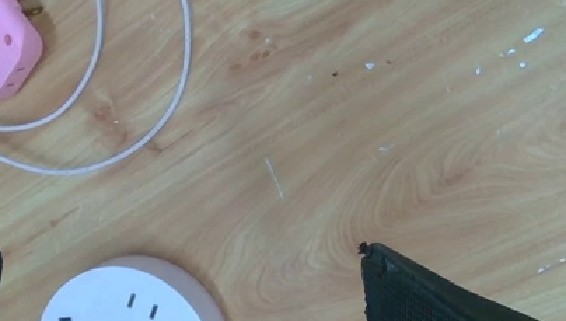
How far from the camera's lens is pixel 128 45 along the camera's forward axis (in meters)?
0.319

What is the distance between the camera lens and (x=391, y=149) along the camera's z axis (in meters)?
0.300

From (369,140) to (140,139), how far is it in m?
0.118

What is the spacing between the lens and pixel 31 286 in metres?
0.335

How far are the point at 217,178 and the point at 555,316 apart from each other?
16.7cm

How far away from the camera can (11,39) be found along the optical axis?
300 mm

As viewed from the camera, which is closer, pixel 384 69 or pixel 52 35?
pixel 384 69

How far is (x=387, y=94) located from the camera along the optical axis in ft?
0.982

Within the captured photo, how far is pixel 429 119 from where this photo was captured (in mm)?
297

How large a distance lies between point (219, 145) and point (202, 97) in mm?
26

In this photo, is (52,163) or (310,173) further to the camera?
(52,163)

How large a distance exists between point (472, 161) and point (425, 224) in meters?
0.036

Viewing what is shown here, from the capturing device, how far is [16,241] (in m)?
0.335

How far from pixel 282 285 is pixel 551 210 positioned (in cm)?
12.7

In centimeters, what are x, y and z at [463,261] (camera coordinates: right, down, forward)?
(8.1, 4.7, 29.7)

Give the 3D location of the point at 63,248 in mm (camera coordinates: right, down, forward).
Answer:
(-125, 51, 330)

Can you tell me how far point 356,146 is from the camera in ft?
0.992

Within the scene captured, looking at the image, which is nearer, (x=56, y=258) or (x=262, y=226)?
(x=262, y=226)

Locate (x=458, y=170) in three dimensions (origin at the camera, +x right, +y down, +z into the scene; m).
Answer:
(0.079, 0.005, 0.296)

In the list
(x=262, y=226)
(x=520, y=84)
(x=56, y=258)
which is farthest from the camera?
(x=56, y=258)

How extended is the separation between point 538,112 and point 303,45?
0.110 meters

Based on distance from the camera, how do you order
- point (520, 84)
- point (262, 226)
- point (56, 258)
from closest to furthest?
point (520, 84), point (262, 226), point (56, 258)

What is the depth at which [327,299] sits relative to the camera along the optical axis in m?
0.308
